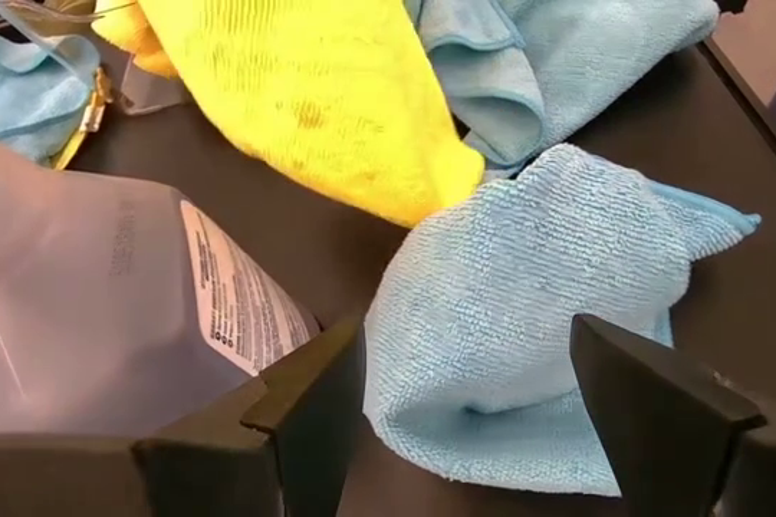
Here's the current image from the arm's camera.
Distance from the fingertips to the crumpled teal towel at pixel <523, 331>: 6 cm.
